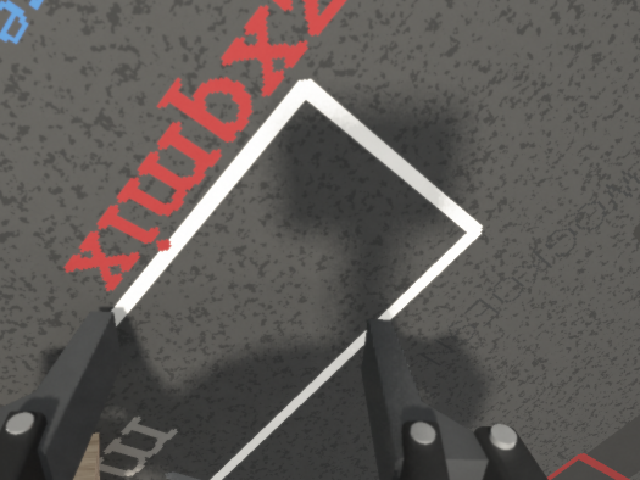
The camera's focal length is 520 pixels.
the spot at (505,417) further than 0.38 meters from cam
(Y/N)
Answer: N
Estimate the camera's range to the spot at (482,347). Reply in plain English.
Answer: Depth: 0.18 meters.
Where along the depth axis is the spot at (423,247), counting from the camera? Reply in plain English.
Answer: The depth is 0.15 meters.
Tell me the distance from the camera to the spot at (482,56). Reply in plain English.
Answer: Roughly 0.12 meters from the viewpoint.
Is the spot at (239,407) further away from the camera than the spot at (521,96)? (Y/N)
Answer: Y
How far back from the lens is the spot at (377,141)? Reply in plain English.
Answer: Its depth is about 0.13 meters.
